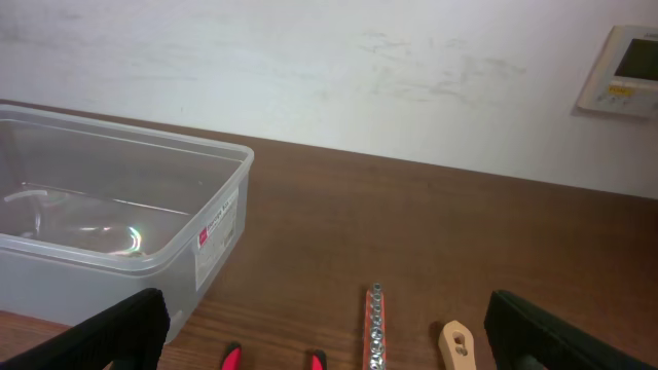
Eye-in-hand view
Q: Suppose the frame gets spun around a half turn. Would the printed label seen at (216, 235) then be to the right or left of the wooden handle seen at (455, 338)?
A: Right
Q: Annotating this image, I draw a line starting at the printed label seen at (216, 235) and ending at the gripper. Does it head left or right?
A: Right
Q: To move the container seen at (124, 194) away from the middle of the image, do I slide it left or right?
A: Left
